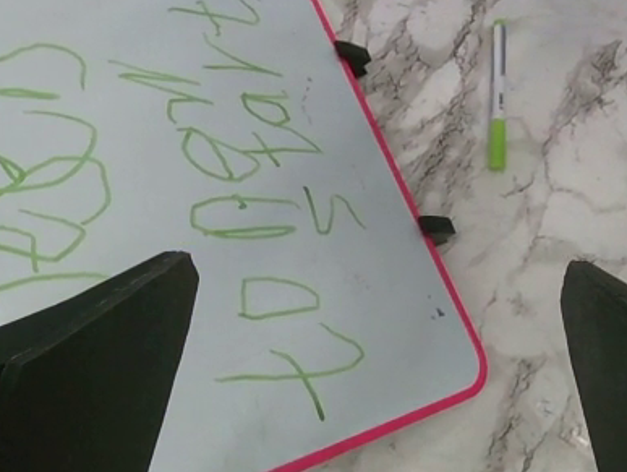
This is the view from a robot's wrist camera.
Depth comparison of the surface at column 76, row 289 and the surface at column 145, row 271: the farther is the surface at column 76, row 289.
Depth comparison of the surface at column 245, row 80 and the surface at column 553, row 68: the farther is the surface at column 553, row 68.
Depth comparison of the surface at column 221, row 4 and the surface at column 145, row 164: the farther is the surface at column 221, row 4.
The z-distance from the camera to the surface at column 622, row 145 is 0.464 m.
A string stretched from the surface at column 221, row 4 to the surface at column 622, row 145 would measure 0.317 m.
The direct distance between the surface at column 553, row 68 and the surface at column 145, row 271 works out to 0.449 m.
